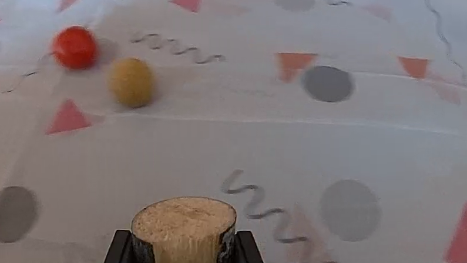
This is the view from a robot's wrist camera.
<question>Suppose the planner mirrors the frame horizontally. Which side, left or right, holds the red tomato @ <74, 47>? Return JSON.</question>
<answer>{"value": "right"}</answer>
<question>Would the red tomato @ <74, 47> have to move rightward in the picture to reach its centre? Return JSON.</question>
<answer>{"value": "yes"}</answer>
